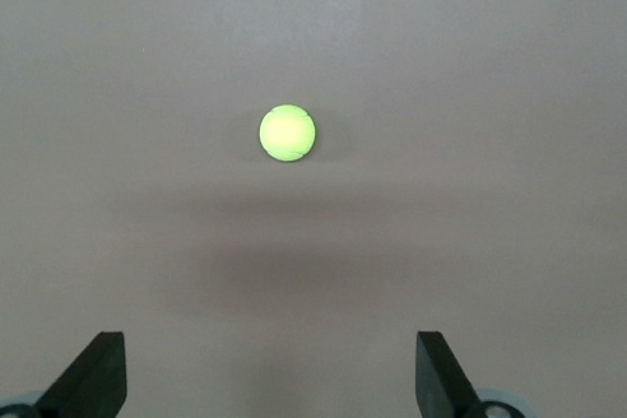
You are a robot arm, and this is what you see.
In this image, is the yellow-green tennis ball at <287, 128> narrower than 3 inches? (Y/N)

Y.

